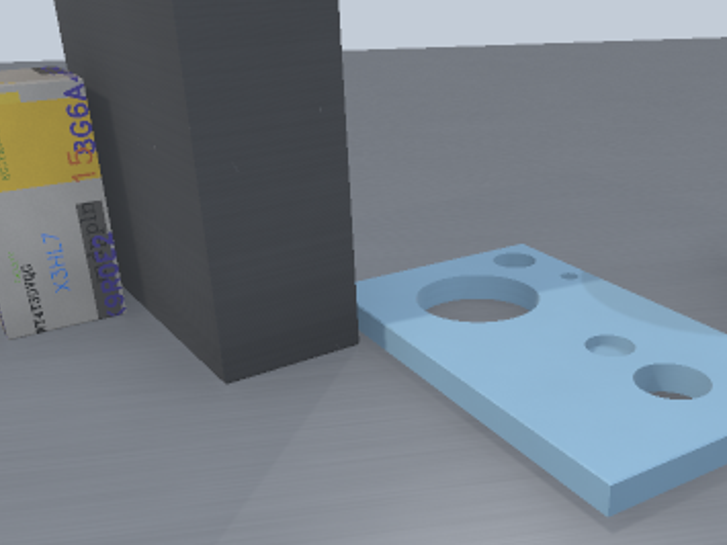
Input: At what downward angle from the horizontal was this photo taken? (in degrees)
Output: roughly 21 deg
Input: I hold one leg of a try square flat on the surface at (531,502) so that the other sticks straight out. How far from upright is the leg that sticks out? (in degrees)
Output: roughly 0 deg
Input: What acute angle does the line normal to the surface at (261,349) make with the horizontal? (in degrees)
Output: roughly 0 deg
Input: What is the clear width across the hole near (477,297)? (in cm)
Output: roughly 4 centimetres
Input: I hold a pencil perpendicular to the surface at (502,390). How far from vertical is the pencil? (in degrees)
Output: roughly 1 deg
